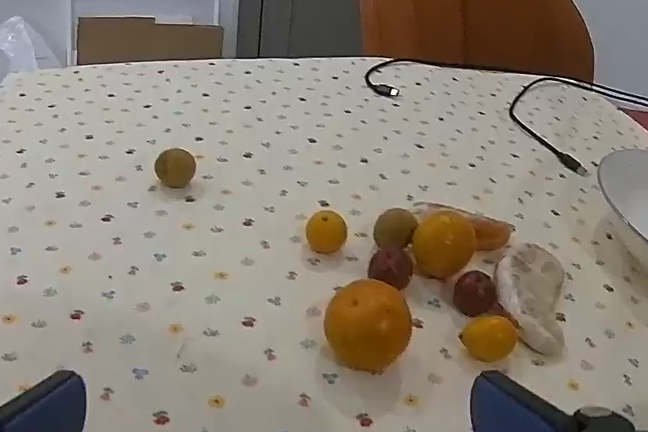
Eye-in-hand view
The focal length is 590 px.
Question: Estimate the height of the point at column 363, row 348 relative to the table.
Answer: Its height is 19 mm.

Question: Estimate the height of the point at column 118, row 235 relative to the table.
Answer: It's 0 mm up.

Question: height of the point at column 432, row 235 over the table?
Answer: It's 28 mm up.

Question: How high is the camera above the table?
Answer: The camera is at 209 mm.

